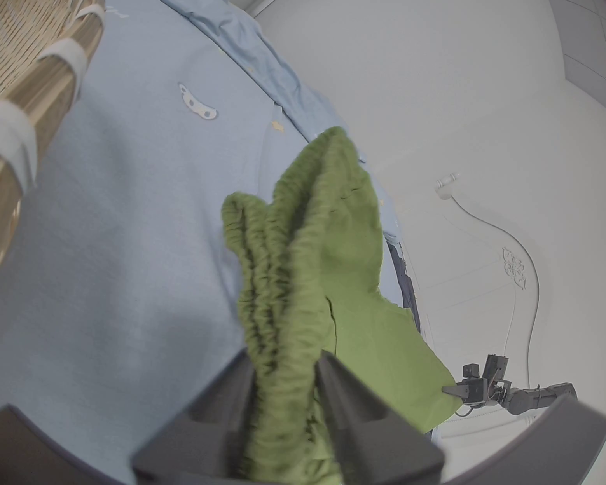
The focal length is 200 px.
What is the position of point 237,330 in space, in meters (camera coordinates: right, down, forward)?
(-0.040, 0.055, 0.115)

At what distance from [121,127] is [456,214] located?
1414mm

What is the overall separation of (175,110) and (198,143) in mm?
42

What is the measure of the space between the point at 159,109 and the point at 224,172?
8.0 centimetres

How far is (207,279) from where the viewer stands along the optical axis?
0.361 feet

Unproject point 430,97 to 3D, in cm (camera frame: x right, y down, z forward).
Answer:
(98.3, -108.8, 118.9)

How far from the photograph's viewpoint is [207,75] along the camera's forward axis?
0.21 meters

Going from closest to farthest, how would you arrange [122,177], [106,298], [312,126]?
[106,298]
[122,177]
[312,126]

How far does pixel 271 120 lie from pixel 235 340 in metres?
0.34

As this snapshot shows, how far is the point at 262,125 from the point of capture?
275 millimetres

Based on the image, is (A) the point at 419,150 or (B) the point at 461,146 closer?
(B) the point at 461,146

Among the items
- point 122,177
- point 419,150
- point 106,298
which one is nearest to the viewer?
point 106,298

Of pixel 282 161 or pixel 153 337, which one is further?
pixel 282 161

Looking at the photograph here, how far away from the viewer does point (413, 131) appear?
1.43 metres

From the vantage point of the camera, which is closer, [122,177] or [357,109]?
[122,177]

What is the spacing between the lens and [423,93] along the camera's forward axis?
1.17 metres

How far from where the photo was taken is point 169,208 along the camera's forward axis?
0.347ft

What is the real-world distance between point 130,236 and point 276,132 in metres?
0.30

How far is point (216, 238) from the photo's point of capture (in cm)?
12.7

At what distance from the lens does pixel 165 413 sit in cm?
5.9

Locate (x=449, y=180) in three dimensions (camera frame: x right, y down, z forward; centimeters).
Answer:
(99.6, -42.1, 117.8)

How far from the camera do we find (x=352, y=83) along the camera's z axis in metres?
1.17

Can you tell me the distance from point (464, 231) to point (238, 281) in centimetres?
127.7
